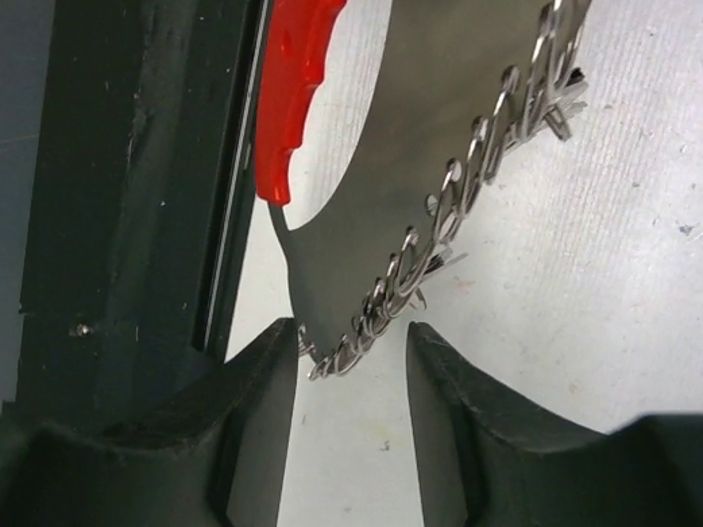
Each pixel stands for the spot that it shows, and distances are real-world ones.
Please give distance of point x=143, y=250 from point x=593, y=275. The distance is about 0.259 meters.
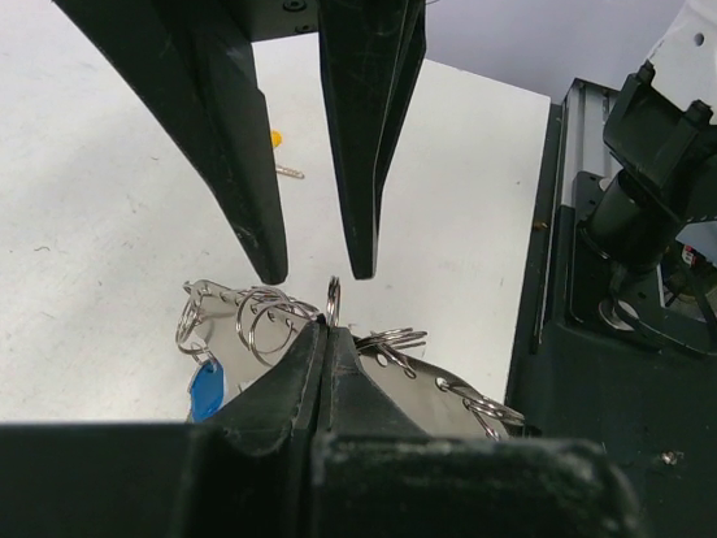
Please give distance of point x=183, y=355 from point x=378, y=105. The distance is about 0.233 meters.
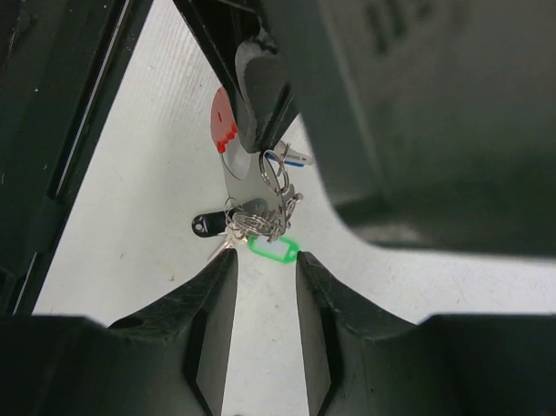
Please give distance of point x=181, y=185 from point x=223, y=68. The distance is about 0.179 meters.
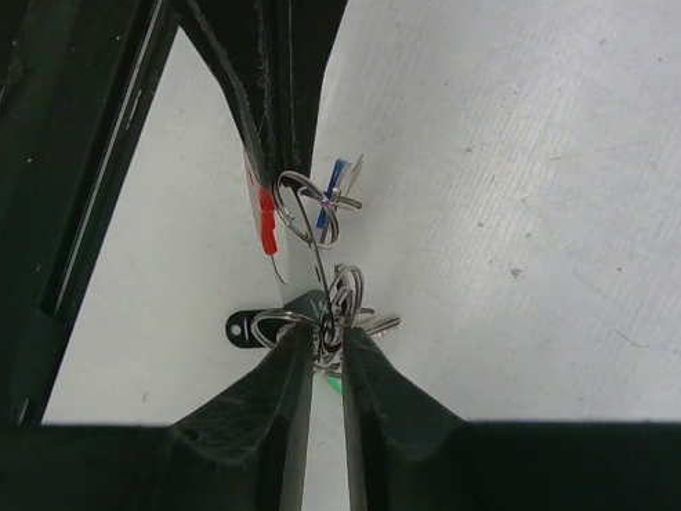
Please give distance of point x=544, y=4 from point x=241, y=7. The distance is about 0.232 meters.
